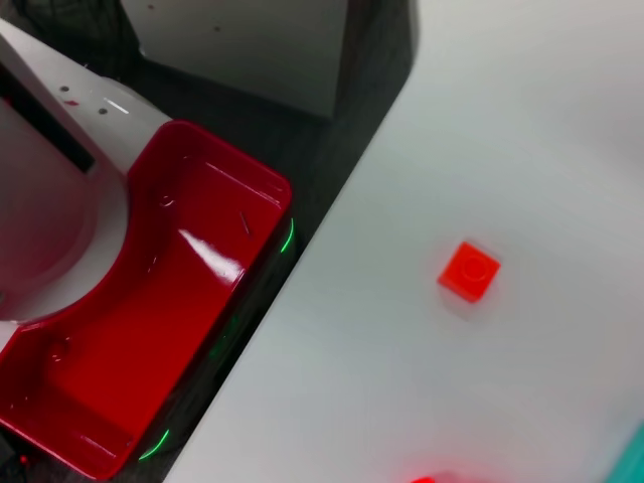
Estimate how far from the lens the red block at pixel (470, 273) is. (in centimeters) Answer in JSON.
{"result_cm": 21.2}
Estimate how far from the lens the surface at (129, 100) is. (in centimeters) Answer in JSON.
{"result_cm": 76.9}
Estimate how far from the lens the surface at (621, 36) is. (in centimeters) Answer in JSON.
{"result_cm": 23.9}
Estimate how far from the lens the red shell at pixel (152, 303) is. (in centimeters) Answer in JSON.
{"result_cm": 73.5}
Estimate how far from the lens the surface at (222, 169) is. (in centimeters) Answer in JSON.
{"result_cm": 74.6}
Estimate how far from the lens the surface at (276, 74) is. (in centimeters) Answer in JSON.
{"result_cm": 87.8}
